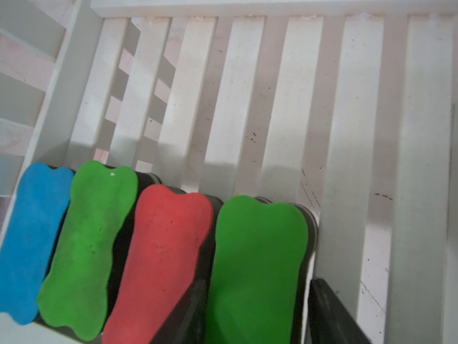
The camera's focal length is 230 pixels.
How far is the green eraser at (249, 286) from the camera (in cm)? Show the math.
Physical size ≈ 3.6 cm
Edge pixels: (210, 282), (305, 293)
Size in pixels = sqrt((305 - 210)^2 + (293 - 282)^2) = 96 px
Distance = focal length * physical size / size in pixels = 230 * 3.6 / 96 = 8.6 cm
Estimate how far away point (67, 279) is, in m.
0.106
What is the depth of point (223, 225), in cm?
9.4
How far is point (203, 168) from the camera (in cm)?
12.6
